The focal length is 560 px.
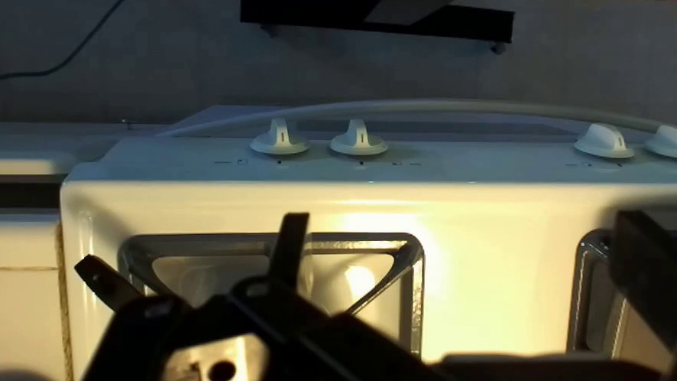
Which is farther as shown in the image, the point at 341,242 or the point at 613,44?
the point at 613,44

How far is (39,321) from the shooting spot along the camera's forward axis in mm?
492

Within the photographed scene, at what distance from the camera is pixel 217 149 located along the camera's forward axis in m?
0.54

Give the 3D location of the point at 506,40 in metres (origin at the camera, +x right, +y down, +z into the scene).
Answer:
(0.413, -0.368, 1.349)

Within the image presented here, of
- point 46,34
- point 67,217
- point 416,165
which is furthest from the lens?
point 46,34

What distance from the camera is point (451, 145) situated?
582 millimetres

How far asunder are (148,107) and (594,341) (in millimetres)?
1186

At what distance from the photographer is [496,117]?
67.3 centimetres

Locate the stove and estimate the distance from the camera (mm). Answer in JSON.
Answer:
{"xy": [500, 268], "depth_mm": 510}

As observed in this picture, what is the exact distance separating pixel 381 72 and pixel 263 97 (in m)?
0.31

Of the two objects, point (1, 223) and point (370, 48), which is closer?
point (1, 223)

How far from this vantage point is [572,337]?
52.9 centimetres

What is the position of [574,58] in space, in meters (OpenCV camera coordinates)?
(0.622, -0.347, 1.438)

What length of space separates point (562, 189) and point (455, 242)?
107 mm

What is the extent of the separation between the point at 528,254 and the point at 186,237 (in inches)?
11.96

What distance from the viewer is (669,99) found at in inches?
58.12

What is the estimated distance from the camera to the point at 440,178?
1.639ft

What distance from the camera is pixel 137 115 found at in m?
1.41
